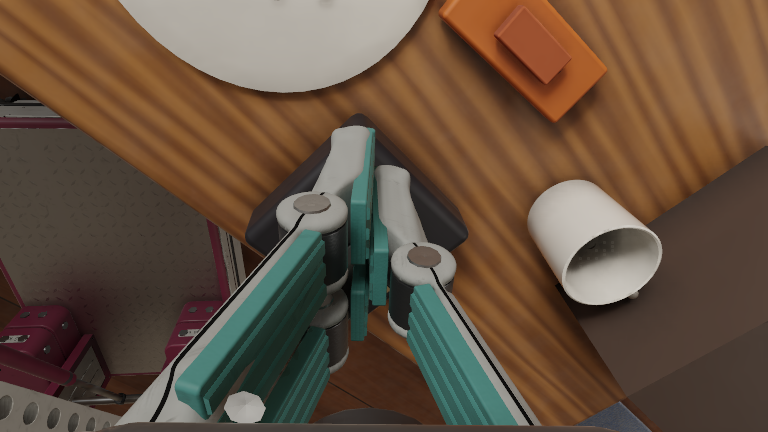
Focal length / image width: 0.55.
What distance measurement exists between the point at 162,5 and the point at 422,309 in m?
0.333

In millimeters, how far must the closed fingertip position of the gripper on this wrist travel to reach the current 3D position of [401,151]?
263

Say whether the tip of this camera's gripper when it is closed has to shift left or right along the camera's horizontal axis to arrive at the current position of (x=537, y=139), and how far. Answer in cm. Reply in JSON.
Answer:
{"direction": "right", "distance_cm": 15.0}

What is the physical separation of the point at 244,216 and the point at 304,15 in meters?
0.197

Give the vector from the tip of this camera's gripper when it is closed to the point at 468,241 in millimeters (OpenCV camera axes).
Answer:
(95, 28, 329)

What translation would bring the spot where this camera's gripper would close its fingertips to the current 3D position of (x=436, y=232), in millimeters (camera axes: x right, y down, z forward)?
(51, 16, 252)

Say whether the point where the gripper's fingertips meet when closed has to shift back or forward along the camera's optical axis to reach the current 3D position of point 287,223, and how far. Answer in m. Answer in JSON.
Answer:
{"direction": "back", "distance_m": 0.048}

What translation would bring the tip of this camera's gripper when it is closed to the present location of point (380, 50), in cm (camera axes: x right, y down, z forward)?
(0.1, -13.3, 21.3)

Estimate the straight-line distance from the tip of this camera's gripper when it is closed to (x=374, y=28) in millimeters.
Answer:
249

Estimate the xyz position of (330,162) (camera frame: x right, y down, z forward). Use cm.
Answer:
(-1.4, -1.4, 11.1)

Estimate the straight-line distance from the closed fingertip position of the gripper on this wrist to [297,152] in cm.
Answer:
27.6

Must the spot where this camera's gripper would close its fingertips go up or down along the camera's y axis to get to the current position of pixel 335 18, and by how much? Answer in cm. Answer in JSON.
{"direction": "up", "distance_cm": 15.0}

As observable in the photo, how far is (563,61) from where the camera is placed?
33.6 centimetres

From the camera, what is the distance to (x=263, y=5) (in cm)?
32.0

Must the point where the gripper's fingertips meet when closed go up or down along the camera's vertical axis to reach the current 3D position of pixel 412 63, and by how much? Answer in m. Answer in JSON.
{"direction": "up", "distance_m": 0.127}

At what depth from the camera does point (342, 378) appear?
1.735 meters

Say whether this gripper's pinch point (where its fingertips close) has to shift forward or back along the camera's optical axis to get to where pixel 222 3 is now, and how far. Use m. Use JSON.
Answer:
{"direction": "forward", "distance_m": 0.184}

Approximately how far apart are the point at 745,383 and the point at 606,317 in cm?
12.0

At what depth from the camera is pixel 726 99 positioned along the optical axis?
15.82 inches

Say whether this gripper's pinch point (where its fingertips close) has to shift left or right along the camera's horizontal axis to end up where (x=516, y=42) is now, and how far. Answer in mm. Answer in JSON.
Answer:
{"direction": "right", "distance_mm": 105}
